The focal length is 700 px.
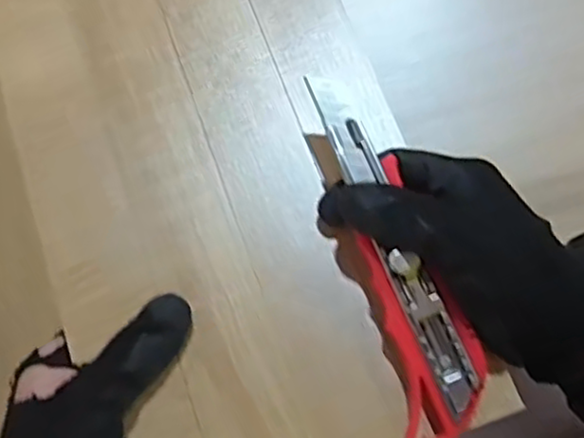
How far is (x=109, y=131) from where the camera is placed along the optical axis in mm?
379

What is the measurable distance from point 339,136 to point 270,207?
5.2 cm

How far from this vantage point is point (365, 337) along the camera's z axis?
344mm

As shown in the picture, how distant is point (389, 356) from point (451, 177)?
92mm

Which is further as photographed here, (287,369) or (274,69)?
(274,69)

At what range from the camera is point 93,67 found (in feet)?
1.289

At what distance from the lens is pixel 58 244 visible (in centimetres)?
36.4

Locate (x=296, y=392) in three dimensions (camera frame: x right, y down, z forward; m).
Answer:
(0.002, 0.084, 0.335)

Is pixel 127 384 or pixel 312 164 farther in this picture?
pixel 312 164

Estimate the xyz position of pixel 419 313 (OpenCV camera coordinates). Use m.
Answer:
(0.060, 0.044, 0.327)

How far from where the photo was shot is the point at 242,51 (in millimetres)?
400

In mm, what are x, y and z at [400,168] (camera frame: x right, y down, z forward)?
(53, -25, 344)

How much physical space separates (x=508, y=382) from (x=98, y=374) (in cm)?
19.1

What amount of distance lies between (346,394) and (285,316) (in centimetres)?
4.9

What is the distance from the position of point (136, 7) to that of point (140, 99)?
6.1 cm

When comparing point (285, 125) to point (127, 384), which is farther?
point (285, 125)

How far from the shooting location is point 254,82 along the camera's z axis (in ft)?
1.289

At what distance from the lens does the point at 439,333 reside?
326 mm

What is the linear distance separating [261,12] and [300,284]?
162 millimetres

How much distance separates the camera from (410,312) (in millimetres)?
327

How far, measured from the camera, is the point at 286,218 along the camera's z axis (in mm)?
365
